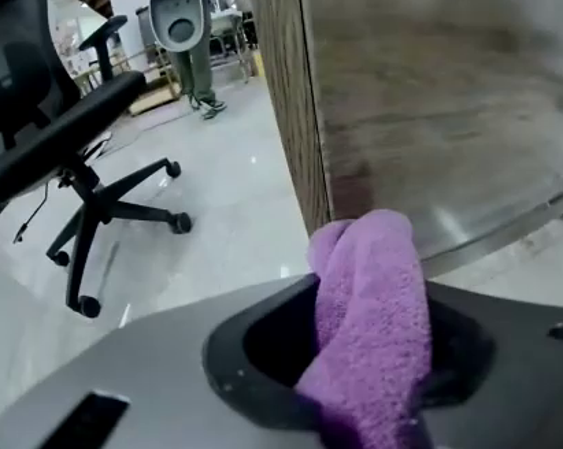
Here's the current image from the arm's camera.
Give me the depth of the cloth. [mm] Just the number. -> 61
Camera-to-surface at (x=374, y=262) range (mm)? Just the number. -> 78
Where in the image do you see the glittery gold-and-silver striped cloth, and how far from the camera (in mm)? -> no glittery gold-and-silver striped cloth in this image
